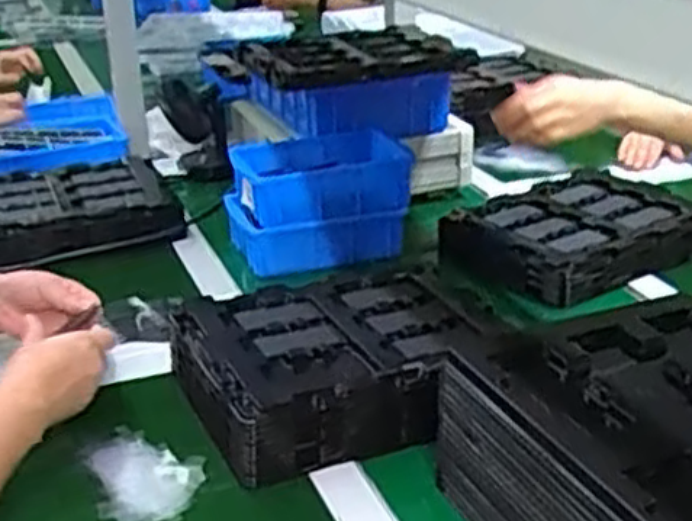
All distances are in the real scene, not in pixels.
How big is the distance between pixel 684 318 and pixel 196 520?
0.41 m

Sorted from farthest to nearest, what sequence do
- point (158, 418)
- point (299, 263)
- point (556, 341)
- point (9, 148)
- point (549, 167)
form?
point (549, 167) → point (9, 148) → point (299, 263) → point (158, 418) → point (556, 341)

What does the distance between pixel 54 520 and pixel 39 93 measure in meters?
1.23

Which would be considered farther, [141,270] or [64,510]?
[141,270]

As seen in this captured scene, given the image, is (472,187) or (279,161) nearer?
(279,161)

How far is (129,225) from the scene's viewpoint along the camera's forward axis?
121.9cm

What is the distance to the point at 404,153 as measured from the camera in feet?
3.83

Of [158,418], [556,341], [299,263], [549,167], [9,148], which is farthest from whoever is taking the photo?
[549,167]

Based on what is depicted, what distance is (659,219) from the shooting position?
117.8 cm

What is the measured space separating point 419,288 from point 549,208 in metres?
0.32

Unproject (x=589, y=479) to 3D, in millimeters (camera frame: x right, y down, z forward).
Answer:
(146, 131, 576)

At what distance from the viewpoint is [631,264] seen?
110.6 cm

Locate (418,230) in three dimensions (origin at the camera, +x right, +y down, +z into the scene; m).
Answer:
(0.104, -0.043, 1.392)

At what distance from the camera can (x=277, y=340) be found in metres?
0.87

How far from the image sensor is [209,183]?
1.46 m

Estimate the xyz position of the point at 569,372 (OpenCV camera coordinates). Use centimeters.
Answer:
(16.5, 8.2, 71.1)

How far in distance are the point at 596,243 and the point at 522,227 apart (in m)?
0.10

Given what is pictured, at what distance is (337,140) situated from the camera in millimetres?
1259

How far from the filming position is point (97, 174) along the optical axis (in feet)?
4.35

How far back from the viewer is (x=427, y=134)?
1335 millimetres

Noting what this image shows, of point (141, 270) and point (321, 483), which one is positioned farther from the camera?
point (141, 270)

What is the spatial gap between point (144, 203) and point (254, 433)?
561mm

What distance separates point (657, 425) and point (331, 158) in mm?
693
